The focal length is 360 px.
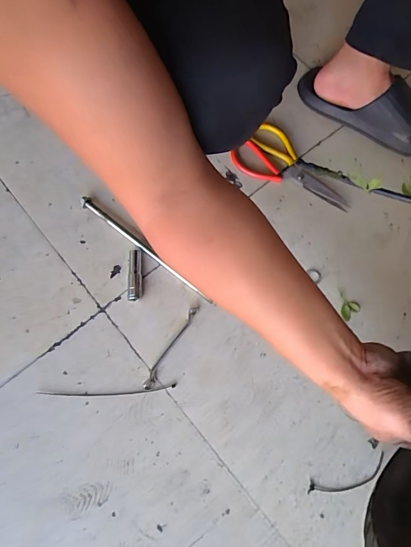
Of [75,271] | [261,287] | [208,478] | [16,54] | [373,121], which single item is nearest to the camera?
[16,54]

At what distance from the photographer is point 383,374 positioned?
1.072ft

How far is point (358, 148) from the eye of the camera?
659 mm

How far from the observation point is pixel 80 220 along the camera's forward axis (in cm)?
59.8

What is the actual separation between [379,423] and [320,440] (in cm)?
23.0

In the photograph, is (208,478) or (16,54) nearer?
(16,54)

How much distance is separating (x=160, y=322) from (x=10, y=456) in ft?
0.875

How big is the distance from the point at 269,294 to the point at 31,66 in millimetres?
240

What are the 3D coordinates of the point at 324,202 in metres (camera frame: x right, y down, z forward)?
(0.203, -0.121, 0.620)

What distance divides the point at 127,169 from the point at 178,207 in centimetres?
5.2

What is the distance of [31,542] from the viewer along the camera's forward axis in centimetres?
45.9

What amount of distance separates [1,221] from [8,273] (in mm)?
93

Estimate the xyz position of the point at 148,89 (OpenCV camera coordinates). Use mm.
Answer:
(-41, -132, 261)

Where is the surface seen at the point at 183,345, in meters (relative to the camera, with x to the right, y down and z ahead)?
(-0.033, 0.108, 0.545)

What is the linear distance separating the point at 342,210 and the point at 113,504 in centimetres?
56.1

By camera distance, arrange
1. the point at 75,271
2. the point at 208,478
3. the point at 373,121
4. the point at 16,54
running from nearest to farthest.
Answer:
1. the point at 16,54
2. the point at 208,478
3. the point at 75,271
4. the point at 373,121

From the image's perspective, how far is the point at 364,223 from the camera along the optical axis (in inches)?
24.36

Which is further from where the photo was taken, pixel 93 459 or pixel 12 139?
pixel 12 139

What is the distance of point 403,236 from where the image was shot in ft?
2.010

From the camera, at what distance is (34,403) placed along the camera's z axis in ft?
1.683

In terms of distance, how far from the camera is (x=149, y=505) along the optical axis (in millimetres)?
480

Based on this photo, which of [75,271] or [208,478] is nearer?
[208,478]

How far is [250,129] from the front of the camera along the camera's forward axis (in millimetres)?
342
